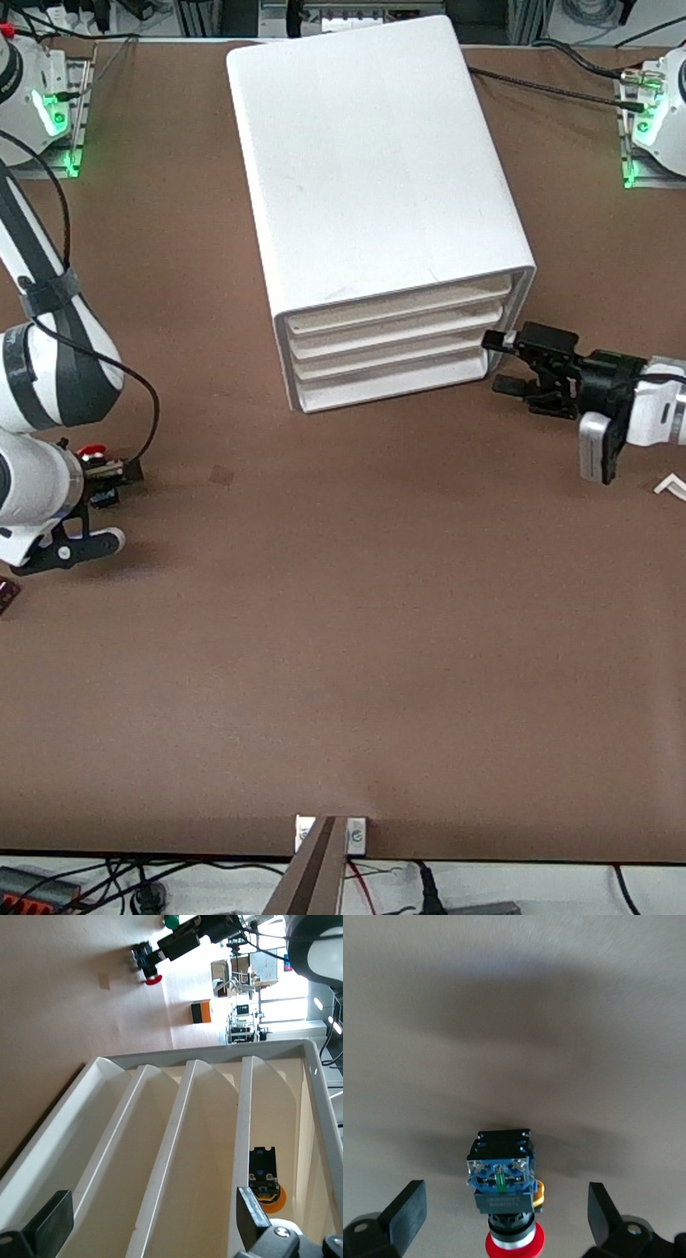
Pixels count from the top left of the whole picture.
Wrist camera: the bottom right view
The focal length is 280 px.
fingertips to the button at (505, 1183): 19 mm
